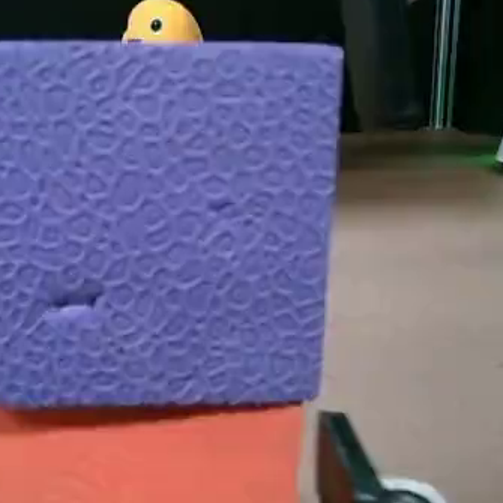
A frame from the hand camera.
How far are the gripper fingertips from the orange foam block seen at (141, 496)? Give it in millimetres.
48mm
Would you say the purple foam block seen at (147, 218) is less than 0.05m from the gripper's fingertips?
no
